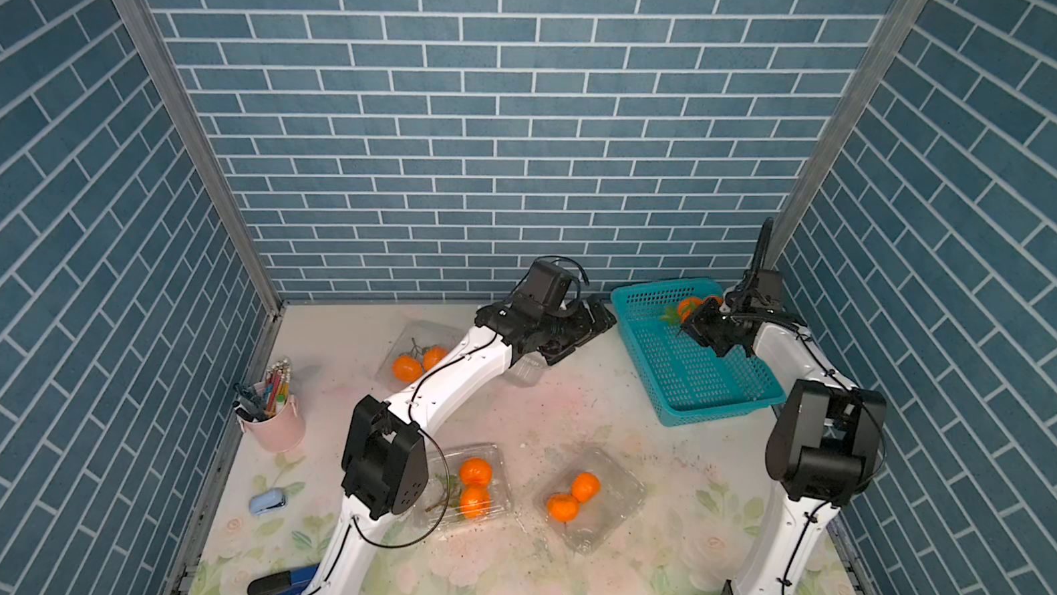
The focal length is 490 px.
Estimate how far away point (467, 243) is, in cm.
112.8
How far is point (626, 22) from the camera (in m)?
0.791
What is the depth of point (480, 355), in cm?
62.9
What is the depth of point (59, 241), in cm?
63.3
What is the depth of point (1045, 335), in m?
0.587
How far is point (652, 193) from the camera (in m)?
1.039
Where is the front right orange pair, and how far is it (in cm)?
(585, 487), 87.7 cm
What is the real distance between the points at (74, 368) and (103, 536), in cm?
25.1
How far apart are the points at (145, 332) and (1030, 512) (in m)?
1.263
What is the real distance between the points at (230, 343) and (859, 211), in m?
1.275
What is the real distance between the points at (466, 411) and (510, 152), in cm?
53.3
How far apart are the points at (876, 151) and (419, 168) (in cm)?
82.5
